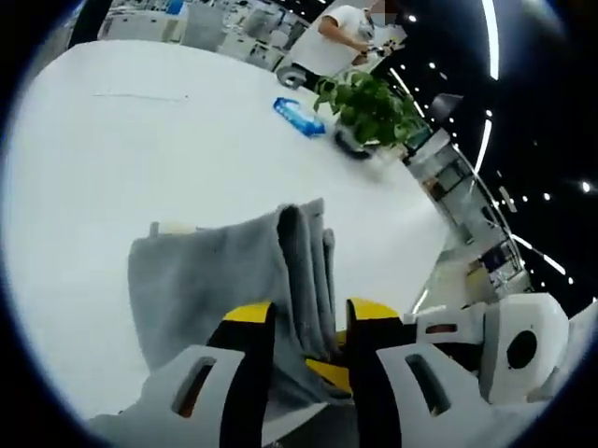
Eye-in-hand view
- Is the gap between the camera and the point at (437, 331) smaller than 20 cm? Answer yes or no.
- Yes.
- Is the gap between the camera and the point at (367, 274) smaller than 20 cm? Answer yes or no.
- No.
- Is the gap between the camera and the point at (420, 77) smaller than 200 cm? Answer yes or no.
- No.
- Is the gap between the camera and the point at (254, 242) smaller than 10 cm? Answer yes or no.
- No.
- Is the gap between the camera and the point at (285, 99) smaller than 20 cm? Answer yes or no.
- No.
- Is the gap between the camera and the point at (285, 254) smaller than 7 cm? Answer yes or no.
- No.
